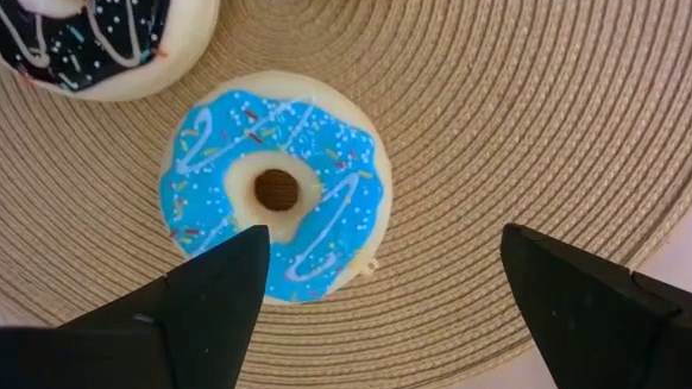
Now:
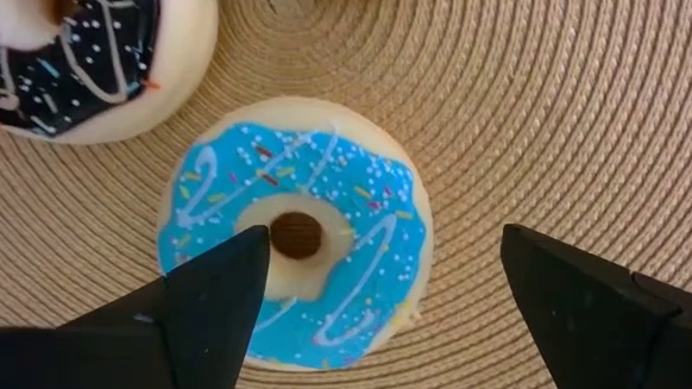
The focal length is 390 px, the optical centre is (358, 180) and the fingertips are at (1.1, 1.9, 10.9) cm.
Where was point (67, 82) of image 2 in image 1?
[90, 47]
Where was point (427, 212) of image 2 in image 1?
[386, 174]
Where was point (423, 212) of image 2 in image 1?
[382, 174]
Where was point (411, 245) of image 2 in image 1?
[370, 200]
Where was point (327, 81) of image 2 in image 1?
[311, 60]
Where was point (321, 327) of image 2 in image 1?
[292, 265]
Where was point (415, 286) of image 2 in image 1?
[372, 235]
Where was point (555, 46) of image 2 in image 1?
[510, 43]
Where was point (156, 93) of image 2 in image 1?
[164, 60]
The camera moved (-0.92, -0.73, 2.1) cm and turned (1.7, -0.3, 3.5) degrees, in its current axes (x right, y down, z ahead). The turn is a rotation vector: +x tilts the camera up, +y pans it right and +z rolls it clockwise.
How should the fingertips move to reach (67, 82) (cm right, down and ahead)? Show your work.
In image 1: (90, 47)
Lens distortion: small
Without the rotation = (90, 47) rotated by (-1.7, 0.3, -3.5) degrees = (88, 76)
Shift in x = 88 - 67 = 21 px
Pixels from centre = 88 - 358 = -270 px
Depth = (focal length * move right - pixels from centre * move ahead) / shift = (390 * (-0.92) - (-270) * 2.1) / 21 = (-358.8 - (-567)) / 21 = 208.2 / 21 = 9.9 cm
Right of the camera = (x - centre x) * depth / focal length = (67 - 358) * 9.9 / 390 = -7.4 cm
Down from the camera = (y - centre y) * depth / focal length = (82 - 180) * 9.9 / 390 = -2.5 cm
From the fingertips = (right, down, depth) - fingertips = (-7.4, -2.5, 9.9) - (1.1, 1.9, 10.9) = (-8.5, -4.4, -1.0) cm
Would closing now pinch that exact spot? no
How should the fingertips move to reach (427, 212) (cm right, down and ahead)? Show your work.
In image 1: (386, 174)
Lens distortion: small
Without the rotation = (386, 174) rotated by (-1.7, 0.3, -3.5) degrees = (388, 184)
Shift in x = 388 - 427 = -39 px
Pixels from centre = 388 - 358 = 30 px
Depth = (focal length * move right - pixels from centre * move ahead) / shift = (390 * (-0.92) - 30 * 2.1) / (-39) = (-358.8 - 63) / (-39) = -421.8 / (-39) = 10.8 cm
Right of the camera = (x - centre x) * depth / focal length = (427 - 358) * 10.8 / 390 = 1.9 cm
Down from the camera = (y - centre y) * depth / focal length = (212 - 180) * 10.8 / 390 = 0.9 cm
From the fingertips = (right, down, depth) - fingertips = (1.9, 0.9, 10.8) - (1.1, 1.9, 10.9) = (0.8, -1.0, -0.1) cm
Would closing now pinch that exact spot? yes
